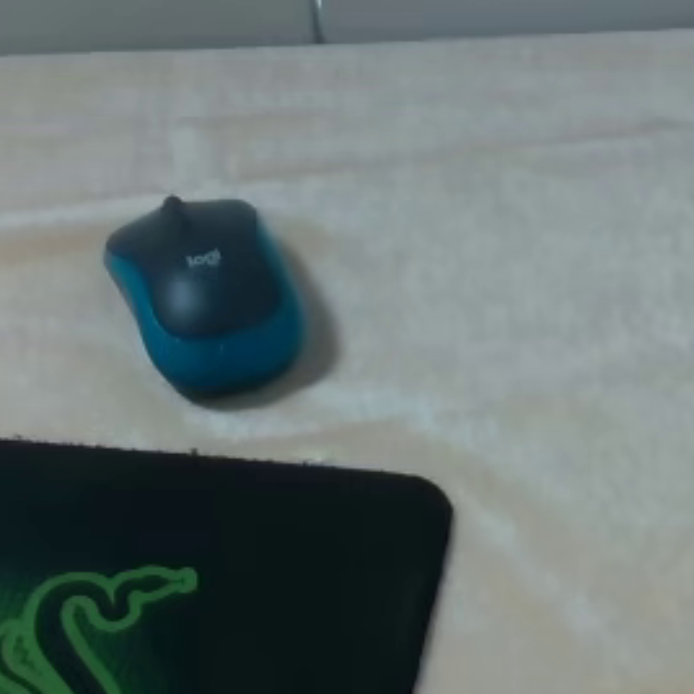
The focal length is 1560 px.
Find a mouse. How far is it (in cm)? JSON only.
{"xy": [200, 270], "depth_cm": 51.0}
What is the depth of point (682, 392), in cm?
51.6
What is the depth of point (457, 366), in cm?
53.0
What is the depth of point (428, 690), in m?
0.444
